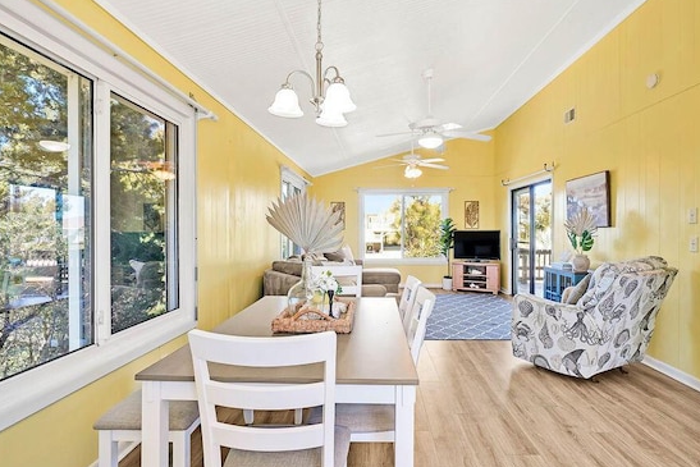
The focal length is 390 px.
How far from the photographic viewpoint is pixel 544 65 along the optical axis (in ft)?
16.5

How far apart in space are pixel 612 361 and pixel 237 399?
3.20m

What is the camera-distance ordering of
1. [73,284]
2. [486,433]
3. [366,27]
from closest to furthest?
[73,284], [486,433], [366,27]

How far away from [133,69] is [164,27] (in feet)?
1.03

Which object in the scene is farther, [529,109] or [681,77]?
[529,109]

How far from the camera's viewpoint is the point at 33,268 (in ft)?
5.61

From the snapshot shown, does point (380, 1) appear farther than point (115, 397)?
Yes

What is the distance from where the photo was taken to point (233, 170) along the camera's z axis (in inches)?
153

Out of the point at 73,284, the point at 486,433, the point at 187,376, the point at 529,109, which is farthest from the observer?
the point at 529,109

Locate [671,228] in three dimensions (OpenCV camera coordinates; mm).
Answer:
(2801, -43, 3318)

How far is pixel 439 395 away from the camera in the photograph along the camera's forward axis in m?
2.92

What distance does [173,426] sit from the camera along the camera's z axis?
150 cm

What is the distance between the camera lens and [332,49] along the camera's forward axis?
3.02 metres

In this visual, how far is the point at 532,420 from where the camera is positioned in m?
2.51

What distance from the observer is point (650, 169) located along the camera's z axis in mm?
3591

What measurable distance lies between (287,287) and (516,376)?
251cm

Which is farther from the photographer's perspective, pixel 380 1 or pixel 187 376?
pixel 380 1

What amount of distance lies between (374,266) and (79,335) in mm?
6895

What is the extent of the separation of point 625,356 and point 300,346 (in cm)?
324

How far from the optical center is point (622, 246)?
403 centimetres

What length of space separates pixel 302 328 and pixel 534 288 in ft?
19.4

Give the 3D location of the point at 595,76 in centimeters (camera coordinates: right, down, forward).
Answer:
(287, -183, 447)

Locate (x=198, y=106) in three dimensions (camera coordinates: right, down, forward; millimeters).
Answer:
(-1132, -951, 2936)
